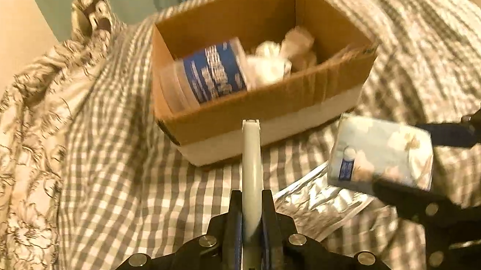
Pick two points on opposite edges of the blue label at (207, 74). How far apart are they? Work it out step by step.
Actual span ~ 5.0 cm
Opposite edges: (188, 81), (238, 64)
Apparent span = sqrt((238 - 188)**2 + (81 - 64)**2) = 53 px
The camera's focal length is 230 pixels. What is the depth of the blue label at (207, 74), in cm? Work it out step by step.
Distance = focal length * actual span / apparent span = 230 * 5.0 / 53 = 21.7 cm
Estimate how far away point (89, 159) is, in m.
0.26
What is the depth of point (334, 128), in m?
0.26
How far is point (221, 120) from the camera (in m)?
0.19
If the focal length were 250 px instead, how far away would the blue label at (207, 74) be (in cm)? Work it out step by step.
Distance = focal length * actual span / apparent span = 250 * 5.0 / 53 = 23.6 cm
